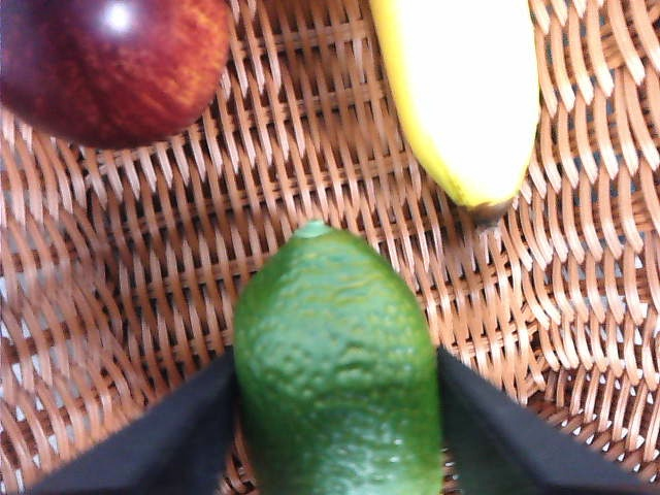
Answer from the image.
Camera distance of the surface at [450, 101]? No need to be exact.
12 centimetres

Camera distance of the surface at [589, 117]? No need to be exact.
13 centimetres

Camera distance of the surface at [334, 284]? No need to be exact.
10 centimetres

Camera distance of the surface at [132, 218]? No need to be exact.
15 centimetres

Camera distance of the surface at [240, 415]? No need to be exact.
11 centimetres

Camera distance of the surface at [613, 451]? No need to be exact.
14 centimetres

